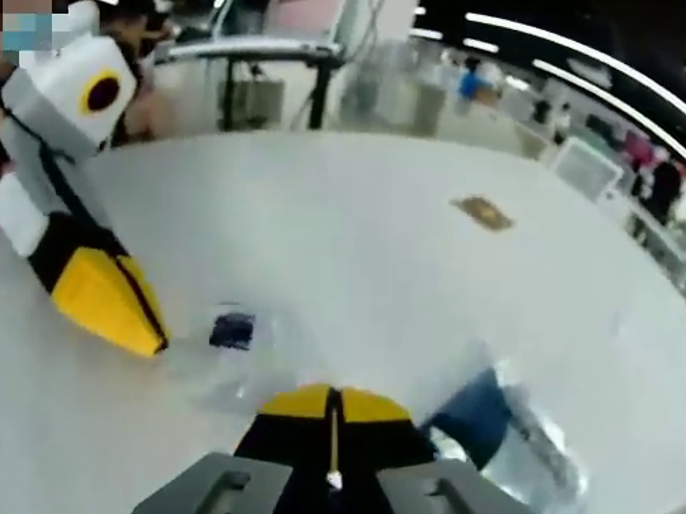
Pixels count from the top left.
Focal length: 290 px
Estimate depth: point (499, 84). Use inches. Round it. Maybe 93 in.
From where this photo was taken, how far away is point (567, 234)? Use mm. Point (567, 234) sits about 343 mm away.
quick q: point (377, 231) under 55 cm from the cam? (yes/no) Yes
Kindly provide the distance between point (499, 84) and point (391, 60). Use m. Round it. ~1.31 m
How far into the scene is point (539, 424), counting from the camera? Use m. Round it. I'd estimate 0.12 m.
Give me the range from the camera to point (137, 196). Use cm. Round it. 21 cm.
